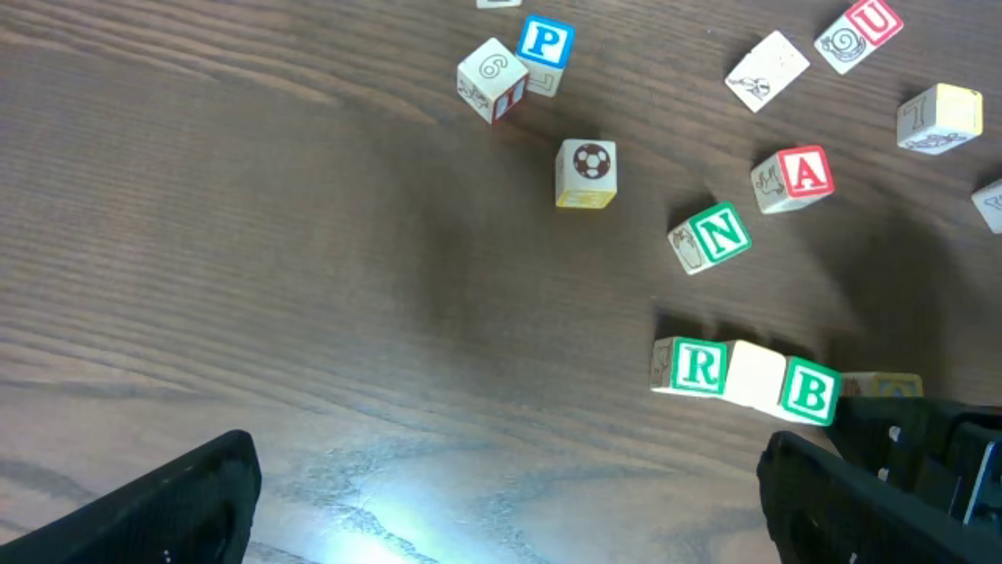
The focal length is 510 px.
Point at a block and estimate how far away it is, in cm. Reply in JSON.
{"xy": [492, 75], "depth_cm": 28.9}
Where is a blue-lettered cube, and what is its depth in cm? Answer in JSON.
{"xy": [548, 36], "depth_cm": 29.6}
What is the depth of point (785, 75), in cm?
30.6
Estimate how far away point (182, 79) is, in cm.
30.5
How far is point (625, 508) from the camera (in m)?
0.281
